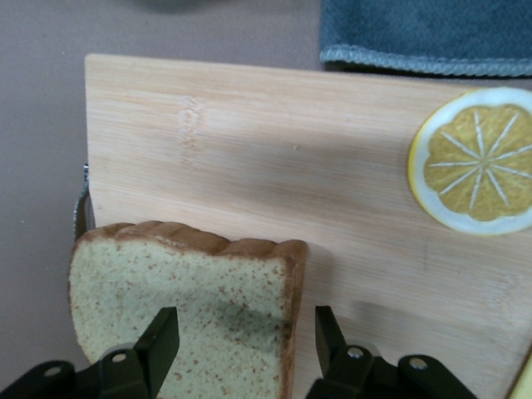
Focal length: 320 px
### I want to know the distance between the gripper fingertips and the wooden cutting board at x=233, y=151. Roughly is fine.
8 cm

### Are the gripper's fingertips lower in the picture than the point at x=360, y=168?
yes

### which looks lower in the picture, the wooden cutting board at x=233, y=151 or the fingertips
the fingertips

